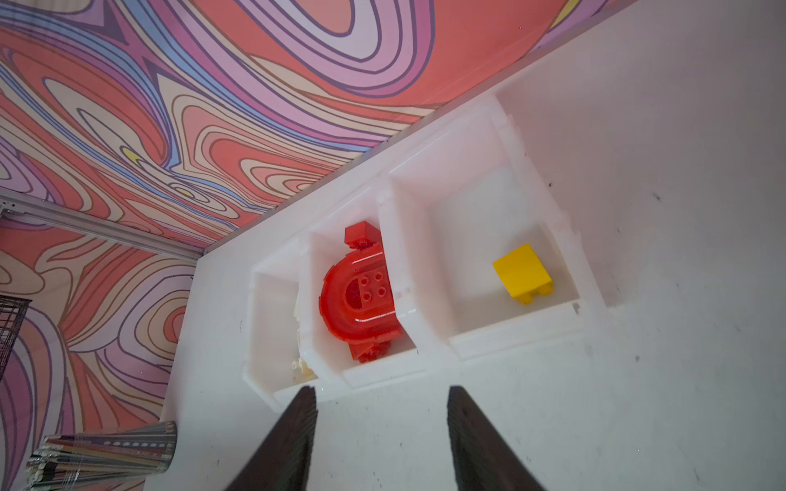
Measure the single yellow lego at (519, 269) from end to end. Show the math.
Physical span: about 3.9 cm
Edge pixels: (509, 252), (536, 295)
Span in the image = sqrt((536 - 509)^2 + (295 - 252)^2) = 51 px
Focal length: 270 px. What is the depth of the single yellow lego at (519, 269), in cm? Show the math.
Depth = focal length * physical span / span in the image = 270 * 3.9 / 51 = 20.6 cm
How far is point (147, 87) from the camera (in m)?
0.381
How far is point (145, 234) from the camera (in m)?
0.728
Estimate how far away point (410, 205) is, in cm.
28.6
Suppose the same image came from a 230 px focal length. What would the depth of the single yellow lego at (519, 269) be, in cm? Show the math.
Depth = focal length * physical span / span in the image = 230 * 3.9 / 51 = 17.6 cm
